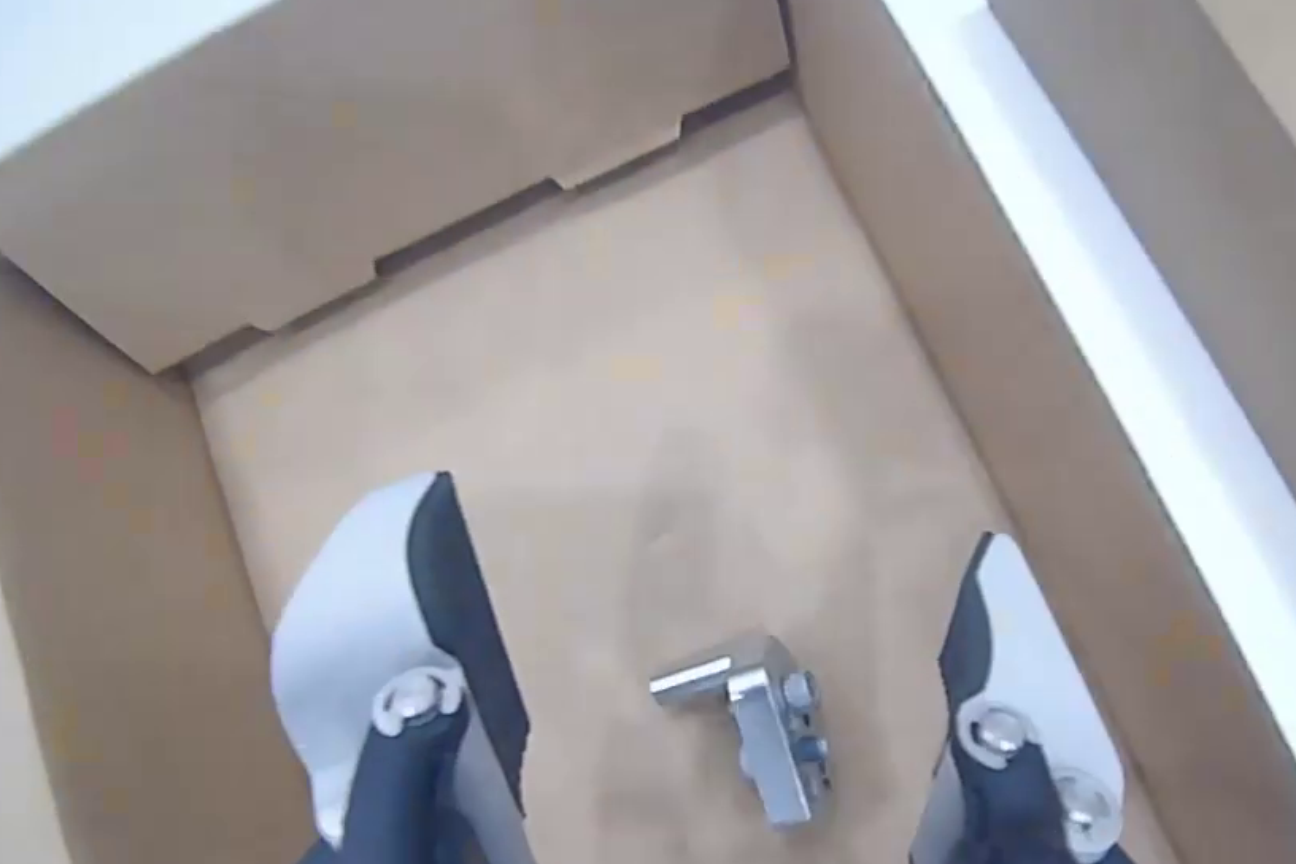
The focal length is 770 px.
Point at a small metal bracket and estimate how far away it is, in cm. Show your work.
Pixel: (761, 723)
Edge pixels: (708, 661), (829, 791)
Span in the image = √((829 - 708)² + (791 - 661)²) = 178 px
Actual span ≈ 4.2 cm
Depth = focal length · actual span / span in the image = 770 · 4.2 / 178 = 18.2 cm
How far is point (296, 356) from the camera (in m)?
0.217
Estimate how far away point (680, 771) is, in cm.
18.9
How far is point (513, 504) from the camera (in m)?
0.203
